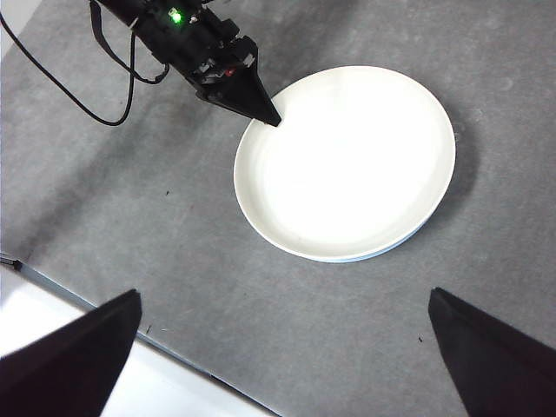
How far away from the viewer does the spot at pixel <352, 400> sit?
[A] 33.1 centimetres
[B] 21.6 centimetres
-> A
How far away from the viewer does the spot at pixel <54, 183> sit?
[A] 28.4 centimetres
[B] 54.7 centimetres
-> B
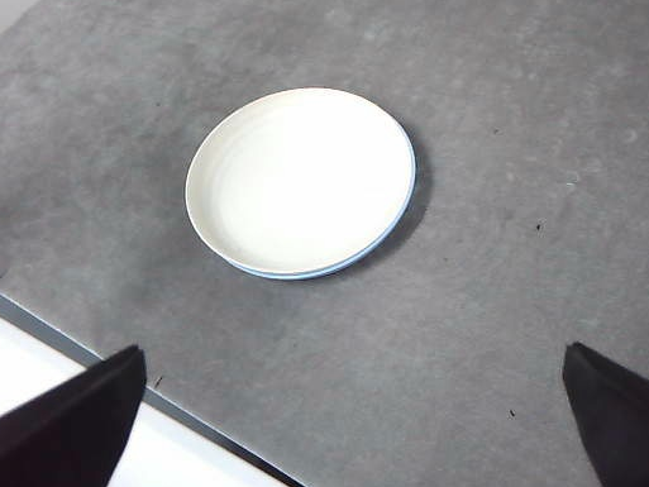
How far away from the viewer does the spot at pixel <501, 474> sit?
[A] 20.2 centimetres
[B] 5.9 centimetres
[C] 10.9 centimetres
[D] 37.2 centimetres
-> D
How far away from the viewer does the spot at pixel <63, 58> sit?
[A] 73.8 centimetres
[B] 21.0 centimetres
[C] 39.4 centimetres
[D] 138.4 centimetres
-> A
